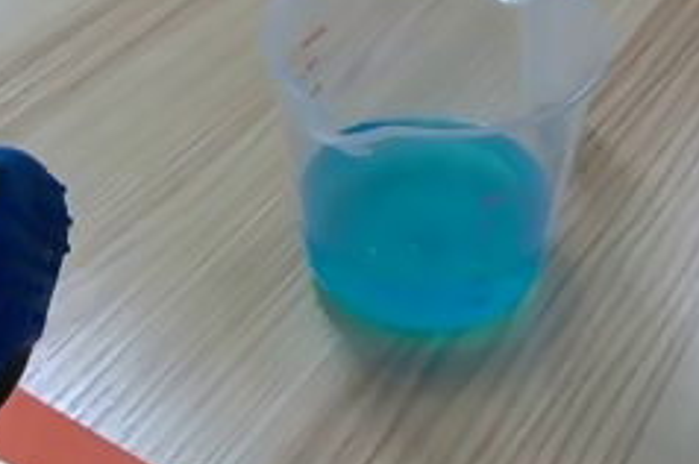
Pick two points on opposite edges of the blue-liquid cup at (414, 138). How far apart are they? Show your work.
Actual size ≈ 8.0 cm
Edge pixels: (295, 164), (585, 103)
Size in pixels = sqrt((585 - 295)^2 + (164 - 103)^2) = 296 px
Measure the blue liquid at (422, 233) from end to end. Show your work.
Actual size ≈ 6.9 cm
Edge pixels: (306, 233), (544, 233)
Size in pixels = 544 - 306 = 238 px
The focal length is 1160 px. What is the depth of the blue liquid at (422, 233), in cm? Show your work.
Depth = focal length * actual size / size in pixels = 1160 * 6.9 / 238 = 33.6 cm
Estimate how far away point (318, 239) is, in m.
0.334
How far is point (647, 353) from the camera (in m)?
0.343
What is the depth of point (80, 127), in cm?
41.8
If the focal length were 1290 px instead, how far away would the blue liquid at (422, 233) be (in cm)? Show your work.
Depth = focal length * actual size / size in pixels = 1290 * 6.9 / 238 = 37.4 cm
